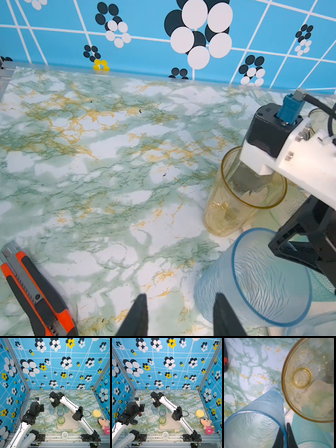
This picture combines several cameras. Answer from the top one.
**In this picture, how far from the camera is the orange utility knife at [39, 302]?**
About 27.4 centimeters.

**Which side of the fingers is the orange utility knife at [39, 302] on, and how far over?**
Best guess: 17.2 centimeters left.

